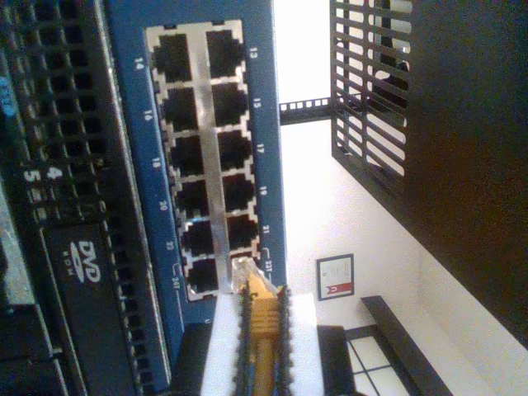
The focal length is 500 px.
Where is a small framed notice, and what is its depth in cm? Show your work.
Pixel: (334, 270)
Endpoints: (318, 278), (353, 276)
Size in pixels = √((353 − 318)² + (278 − 276)²) = 35 px
Physical size ≈ 29.7 cm
Distance from the camera = focal length × physical size / size in pixels = 500 × 29.7 / 35 = 424.3 cm
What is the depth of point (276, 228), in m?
0.161
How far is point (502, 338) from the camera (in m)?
3.102
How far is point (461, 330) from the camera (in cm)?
358.3
